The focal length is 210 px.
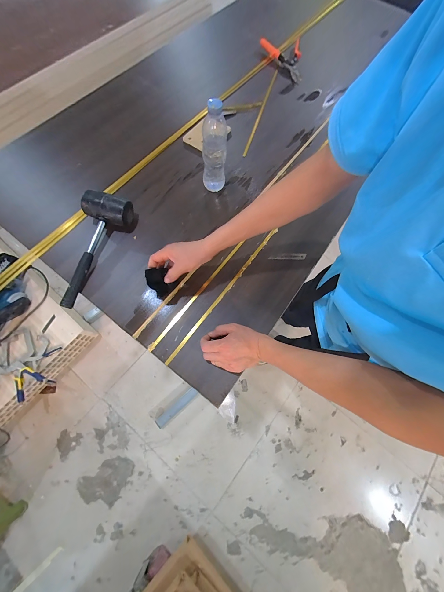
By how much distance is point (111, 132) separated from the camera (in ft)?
2.29

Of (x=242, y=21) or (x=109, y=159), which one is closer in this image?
(x=109, y=159)

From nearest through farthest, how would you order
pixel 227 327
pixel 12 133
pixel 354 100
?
pixel 354 100 < pixel 227 327 < pixel 12 133

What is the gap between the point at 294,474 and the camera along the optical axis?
1.15 meters

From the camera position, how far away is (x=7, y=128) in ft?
3.82

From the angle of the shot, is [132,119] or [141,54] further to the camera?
[141,54]

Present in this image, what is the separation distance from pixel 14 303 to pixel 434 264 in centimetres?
154.7

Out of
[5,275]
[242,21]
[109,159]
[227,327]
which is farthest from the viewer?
[242,21]

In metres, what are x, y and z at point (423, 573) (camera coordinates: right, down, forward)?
(0.993, 1.362, 1.047)

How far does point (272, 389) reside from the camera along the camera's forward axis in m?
1.29

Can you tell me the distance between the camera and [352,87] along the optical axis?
27.9 centimetres

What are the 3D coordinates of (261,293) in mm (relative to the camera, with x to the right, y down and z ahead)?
(103, -7, 549)

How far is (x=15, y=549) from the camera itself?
3.335 feet

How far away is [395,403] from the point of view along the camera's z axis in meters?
0.25

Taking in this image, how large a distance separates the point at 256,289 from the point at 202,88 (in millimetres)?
887

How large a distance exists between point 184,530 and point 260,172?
163.6cm

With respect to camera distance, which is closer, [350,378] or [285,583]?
[350,378]

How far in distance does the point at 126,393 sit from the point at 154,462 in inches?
15.29

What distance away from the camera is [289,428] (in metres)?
1.22

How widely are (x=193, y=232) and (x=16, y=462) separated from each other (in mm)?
1541

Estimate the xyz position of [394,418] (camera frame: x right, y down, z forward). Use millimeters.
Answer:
(197, 140, 243)

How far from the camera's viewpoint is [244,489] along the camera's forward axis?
3.698 ft

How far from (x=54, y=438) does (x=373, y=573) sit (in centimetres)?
174.1
